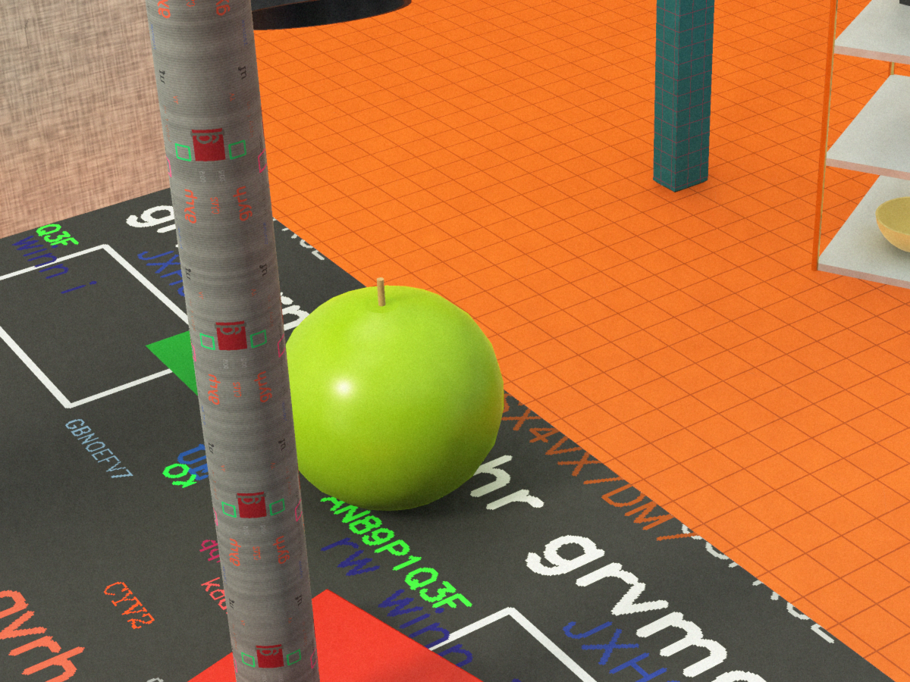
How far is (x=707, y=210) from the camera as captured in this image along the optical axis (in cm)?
237.0

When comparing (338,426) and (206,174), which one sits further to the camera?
(338,426)

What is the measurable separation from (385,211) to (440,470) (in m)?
1.798

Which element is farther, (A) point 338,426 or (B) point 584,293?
(B) point 584,293

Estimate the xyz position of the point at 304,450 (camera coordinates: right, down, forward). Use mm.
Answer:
(-52, 38, 626)

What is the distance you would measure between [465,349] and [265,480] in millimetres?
171

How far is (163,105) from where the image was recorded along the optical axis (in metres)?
0.417

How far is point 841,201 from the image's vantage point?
237.8cm

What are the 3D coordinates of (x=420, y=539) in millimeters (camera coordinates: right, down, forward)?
(-12, 71, 640)

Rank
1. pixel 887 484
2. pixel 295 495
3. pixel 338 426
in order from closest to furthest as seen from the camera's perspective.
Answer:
pixel 295 495, pixel 338 426, pixel 887 484

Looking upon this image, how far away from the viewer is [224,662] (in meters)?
0.565

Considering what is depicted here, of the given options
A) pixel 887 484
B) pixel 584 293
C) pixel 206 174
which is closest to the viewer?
pixel 206 174

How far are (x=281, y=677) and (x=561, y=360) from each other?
157.1 centimetres

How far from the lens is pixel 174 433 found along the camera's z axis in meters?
0.705

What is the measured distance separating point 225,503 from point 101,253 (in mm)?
390

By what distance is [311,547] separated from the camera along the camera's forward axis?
0.639 metres

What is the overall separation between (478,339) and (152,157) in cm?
39.4

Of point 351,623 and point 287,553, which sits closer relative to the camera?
point 287,553

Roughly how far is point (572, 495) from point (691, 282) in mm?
1571

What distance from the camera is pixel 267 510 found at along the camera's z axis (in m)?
0.471

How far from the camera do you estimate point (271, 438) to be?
0.462m

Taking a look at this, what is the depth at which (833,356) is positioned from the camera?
2.045 metres

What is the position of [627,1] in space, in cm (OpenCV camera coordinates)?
(29.3, -57.6, 304.6)
